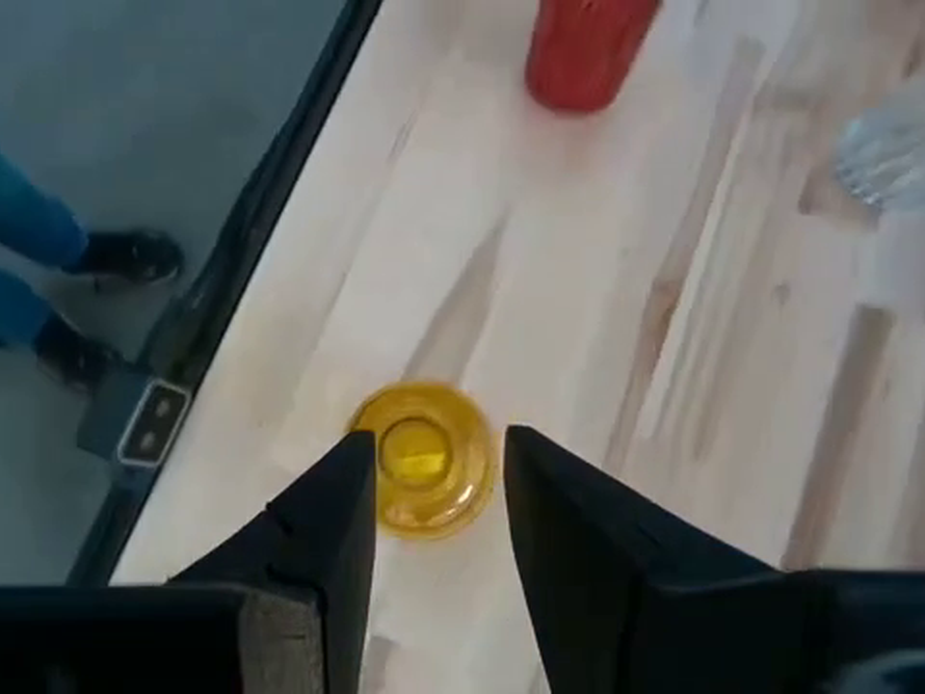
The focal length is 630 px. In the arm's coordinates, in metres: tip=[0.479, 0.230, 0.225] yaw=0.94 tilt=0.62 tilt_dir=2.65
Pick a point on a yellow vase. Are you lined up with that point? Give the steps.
Yellow vase: pixel (417, 457)
Going straight down, the gripper lands at: (444, 480)
Gap right in the picture ≈ -0.010 m
Gap up in the picture ≈ 0.008 m
Picture right, in the arm's axes = (cos(yaw), sin(yaw)) = (cos(0.94), sin(0.94)) = (0.590, 0.808)
Picture up, in the arm's axes = (-sin(yaw), cos(yaw)) = (-0.808, 0.590)
Move = gap right × picture right + gap up × picture up = -0.010 × (0.590, 0.808) + 0.008 × (-0.808, 0.590) = (-0.012, -0.003) m
New position = tip + move = (0.479, 0.230) + (-0.012, -0.003) = (0.467, 0.227) m
Distance to move = √((-0.012)² + (-0.003)²) = 0.012 m
Lined up (within 0.02 m)? 0.012 < 0.02, so yes
